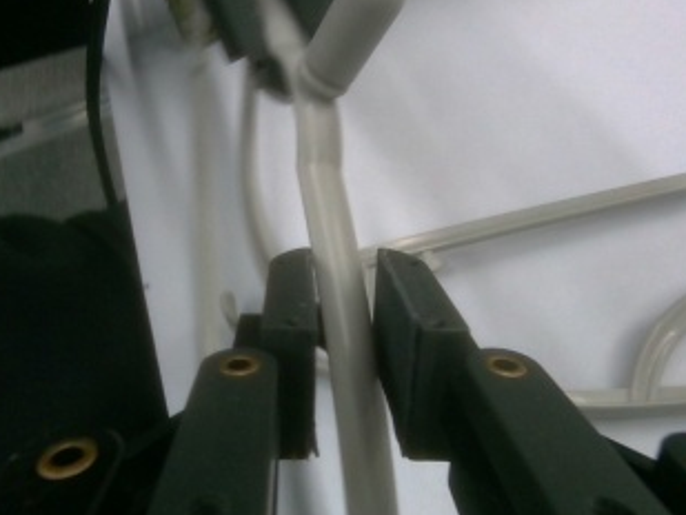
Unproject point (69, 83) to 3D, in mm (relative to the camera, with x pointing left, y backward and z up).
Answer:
(738, -1235, 472)

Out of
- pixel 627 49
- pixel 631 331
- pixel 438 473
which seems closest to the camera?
pixel 438 473

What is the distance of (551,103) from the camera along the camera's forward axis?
285 millimetres

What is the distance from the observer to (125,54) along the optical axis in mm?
348

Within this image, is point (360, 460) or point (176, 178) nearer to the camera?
point (360, 460)

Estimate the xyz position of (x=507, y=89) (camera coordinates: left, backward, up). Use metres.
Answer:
(-0.096, -0.294, 0.099)

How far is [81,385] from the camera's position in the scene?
0.221m

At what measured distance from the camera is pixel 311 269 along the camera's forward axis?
0.325 feet

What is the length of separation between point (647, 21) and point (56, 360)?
1.288 ft

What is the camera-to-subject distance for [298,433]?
77 millimetres

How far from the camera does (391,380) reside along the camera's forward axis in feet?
0.279

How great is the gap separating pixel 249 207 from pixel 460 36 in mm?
183

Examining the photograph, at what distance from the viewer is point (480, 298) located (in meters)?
0.228

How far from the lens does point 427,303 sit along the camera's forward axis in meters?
0.082

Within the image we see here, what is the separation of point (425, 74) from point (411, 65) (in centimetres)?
1.2

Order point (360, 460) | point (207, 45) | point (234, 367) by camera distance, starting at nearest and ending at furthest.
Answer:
point (234, 367) < point (360, 460) < point (207, 45)

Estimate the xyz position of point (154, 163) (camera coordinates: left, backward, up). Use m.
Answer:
(0.117, -0.289, 0.058)

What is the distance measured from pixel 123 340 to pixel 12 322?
0.064 meters

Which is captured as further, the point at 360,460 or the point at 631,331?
the point at 631,331

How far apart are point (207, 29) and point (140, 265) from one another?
0.187 meters

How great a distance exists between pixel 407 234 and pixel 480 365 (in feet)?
0.589

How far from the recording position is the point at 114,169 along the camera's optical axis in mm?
308
